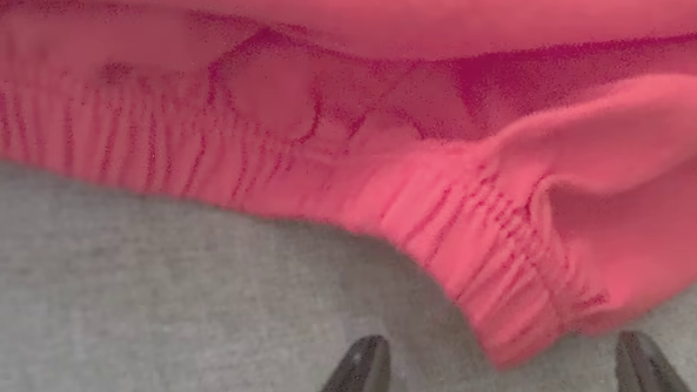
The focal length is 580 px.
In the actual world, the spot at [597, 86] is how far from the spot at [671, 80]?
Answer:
1.6 centimeters
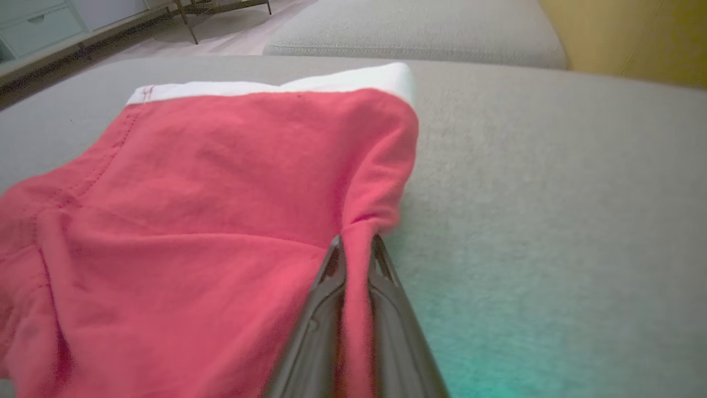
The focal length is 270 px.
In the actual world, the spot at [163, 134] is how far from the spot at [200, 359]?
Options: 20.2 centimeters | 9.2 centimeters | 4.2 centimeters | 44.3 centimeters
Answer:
9.2 centimeters
